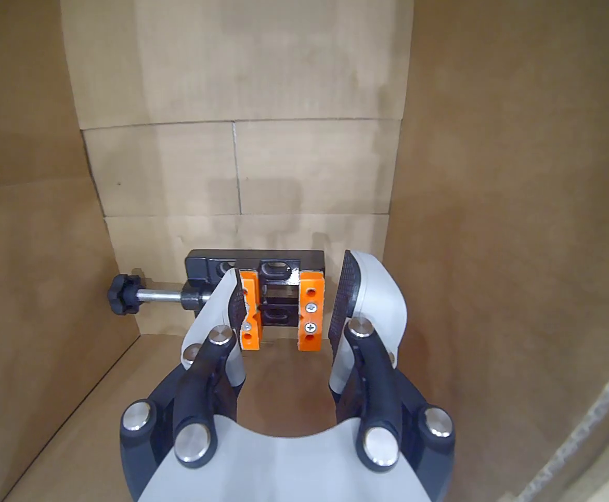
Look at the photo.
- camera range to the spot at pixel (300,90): 160 millimeters
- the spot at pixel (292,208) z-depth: 189 millimeters
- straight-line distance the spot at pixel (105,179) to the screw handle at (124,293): 87 millimeters
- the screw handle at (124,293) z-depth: 182 millimeters
